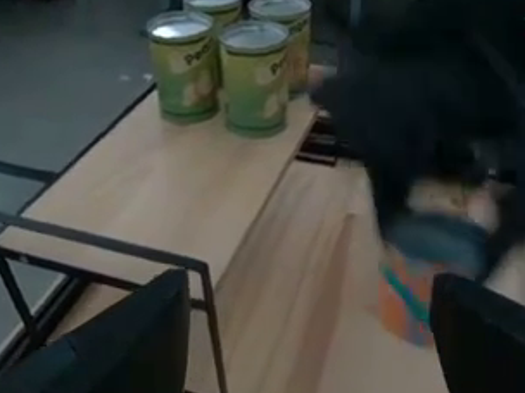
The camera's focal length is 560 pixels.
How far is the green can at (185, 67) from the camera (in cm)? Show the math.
Real size: about 11.2 cm
Endpoints: (179, 13), (192, 120)
Size in the image = sqrt((192 - 179)^2 + (120 - 13)^2) = 108 px
Distance = focal length * real size / size in the image = 560 * 11.2 / 108 = 58.1 cm
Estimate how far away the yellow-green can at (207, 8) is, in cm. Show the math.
Real size: about 6.1 cm
Endpoints: (185, 8), (240, 8)
Size in the image = 240 - 185 = 55 px
Distance = focal length * real size / size in the image = 560 * 6.1 / 55 = 62.1 cm
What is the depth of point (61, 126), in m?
2.609
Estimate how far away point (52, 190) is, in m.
0.517
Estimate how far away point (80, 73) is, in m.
3.029
